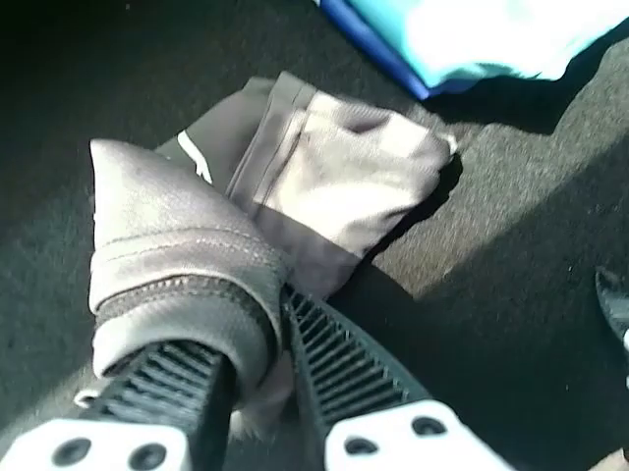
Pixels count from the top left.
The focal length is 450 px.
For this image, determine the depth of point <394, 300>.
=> About 24.1 cm.
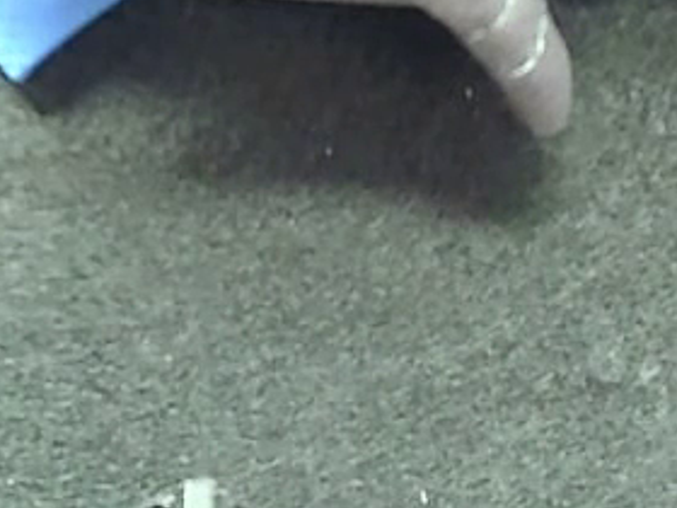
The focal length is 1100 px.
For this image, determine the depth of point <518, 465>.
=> About 16.0 cm.
